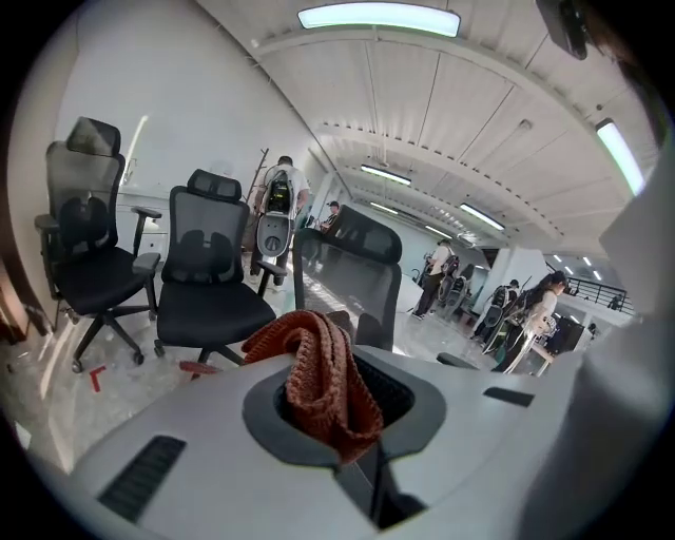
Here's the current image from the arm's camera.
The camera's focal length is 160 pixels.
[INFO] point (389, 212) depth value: 4.78 m
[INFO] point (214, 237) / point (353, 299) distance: 0.92 m
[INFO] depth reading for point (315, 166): 3.71 m
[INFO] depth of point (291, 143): 2.50 m
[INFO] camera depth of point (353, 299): 0.59 m
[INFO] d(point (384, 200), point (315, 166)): 2.35 m
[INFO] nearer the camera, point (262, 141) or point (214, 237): point (214, 237)
